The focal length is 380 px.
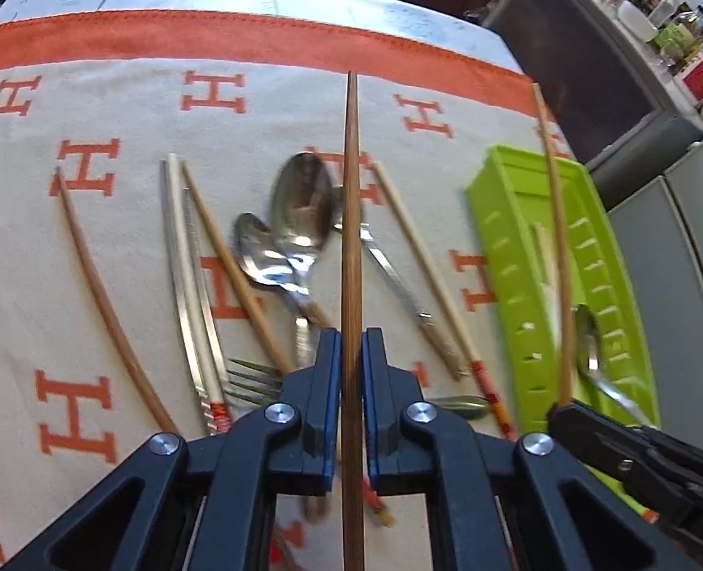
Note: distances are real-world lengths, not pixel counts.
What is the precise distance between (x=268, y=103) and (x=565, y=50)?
0.780 m

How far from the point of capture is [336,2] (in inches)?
13.08

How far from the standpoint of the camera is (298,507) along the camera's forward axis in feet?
0.561

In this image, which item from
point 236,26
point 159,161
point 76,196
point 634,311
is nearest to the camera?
point 76,196

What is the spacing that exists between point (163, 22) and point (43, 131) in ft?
0.490

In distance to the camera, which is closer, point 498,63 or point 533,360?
point 533,360

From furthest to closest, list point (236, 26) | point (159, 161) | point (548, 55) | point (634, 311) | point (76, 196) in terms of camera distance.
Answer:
point (548, 55), point (236, 26), point (634, 311), point (159, 161), point (76, 196)

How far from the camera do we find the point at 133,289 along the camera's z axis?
0.587 ft

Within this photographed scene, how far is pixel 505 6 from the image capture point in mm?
762

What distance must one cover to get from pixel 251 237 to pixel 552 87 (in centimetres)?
83.7

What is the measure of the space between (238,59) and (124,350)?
233 millimetres

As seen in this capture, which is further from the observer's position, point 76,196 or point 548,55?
point 548,55

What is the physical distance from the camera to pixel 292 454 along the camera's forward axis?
0.244 feet

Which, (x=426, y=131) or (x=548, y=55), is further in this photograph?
(x=548, y=55)

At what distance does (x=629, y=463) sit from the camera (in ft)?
0.358

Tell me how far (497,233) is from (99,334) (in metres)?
0.255

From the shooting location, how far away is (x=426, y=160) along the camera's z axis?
278mm

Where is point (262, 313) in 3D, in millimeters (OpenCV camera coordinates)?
(-46, 15, 194)

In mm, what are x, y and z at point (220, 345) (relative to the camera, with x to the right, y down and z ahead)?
(-67, 32, 187)

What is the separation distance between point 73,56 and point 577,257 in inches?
18.37

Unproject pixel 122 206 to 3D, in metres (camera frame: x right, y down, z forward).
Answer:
(-0.134, -0.042, 0.190)

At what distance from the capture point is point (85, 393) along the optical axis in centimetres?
15.3

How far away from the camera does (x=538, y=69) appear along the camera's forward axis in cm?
72.3
